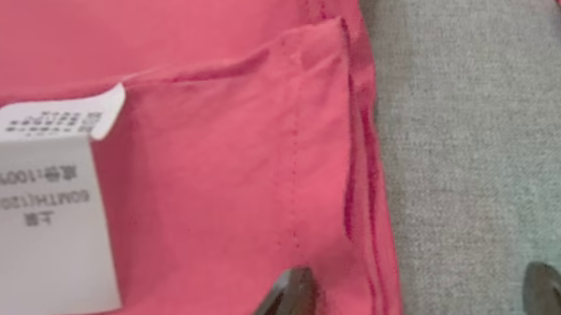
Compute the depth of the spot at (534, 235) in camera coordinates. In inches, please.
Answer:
4.1
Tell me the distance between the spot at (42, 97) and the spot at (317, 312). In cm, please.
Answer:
9.2
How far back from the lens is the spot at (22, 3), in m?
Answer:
0.194
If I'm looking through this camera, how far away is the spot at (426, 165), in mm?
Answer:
123
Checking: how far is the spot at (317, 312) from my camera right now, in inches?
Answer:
3.9
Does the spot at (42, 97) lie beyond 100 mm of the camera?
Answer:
Yes.
